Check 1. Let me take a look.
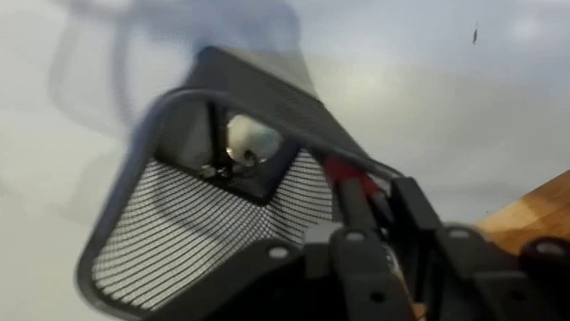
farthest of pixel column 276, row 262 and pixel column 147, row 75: Pixel column 147, row 75
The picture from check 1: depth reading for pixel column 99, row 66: 10.5 inches
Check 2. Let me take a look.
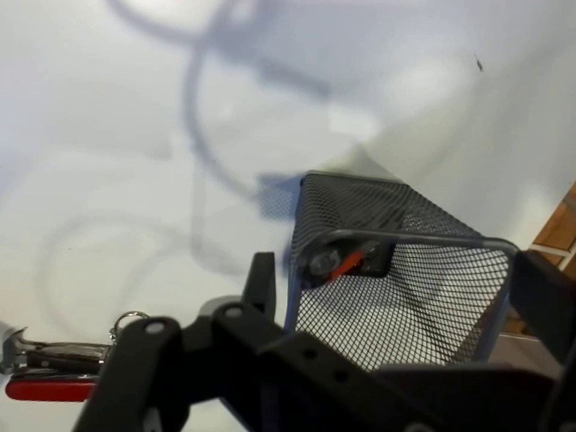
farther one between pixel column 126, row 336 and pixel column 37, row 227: Pixel column 37, row 227
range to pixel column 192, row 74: 9.5 inches
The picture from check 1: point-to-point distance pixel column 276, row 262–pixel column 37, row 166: 8.6 inches
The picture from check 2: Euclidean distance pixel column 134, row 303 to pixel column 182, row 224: 2.7 inches
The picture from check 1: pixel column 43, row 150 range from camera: 11.2 inches
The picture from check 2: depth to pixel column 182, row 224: 11.0 inches
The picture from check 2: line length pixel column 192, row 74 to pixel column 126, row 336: 6.8 inches
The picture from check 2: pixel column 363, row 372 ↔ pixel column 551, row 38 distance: 9.9 inches
